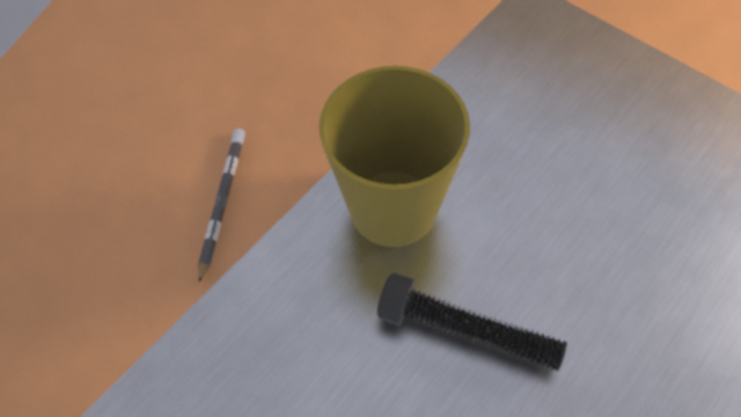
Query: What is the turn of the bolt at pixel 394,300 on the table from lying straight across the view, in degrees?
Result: around 21°
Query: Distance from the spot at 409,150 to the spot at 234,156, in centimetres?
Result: around 12.9 cm
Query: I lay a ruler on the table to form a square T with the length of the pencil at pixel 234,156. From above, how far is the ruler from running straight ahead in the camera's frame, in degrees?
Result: around 83°
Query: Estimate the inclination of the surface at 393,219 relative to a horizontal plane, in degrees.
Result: around 82°
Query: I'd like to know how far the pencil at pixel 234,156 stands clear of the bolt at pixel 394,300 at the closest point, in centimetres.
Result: around 11.9 cm
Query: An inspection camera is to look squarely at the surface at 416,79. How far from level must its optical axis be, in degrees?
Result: around 9°
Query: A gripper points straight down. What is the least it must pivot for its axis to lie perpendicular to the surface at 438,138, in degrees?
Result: around 82°
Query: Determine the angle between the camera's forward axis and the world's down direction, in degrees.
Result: around 29°
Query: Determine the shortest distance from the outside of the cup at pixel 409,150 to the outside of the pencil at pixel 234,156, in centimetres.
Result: around 8.6 cm
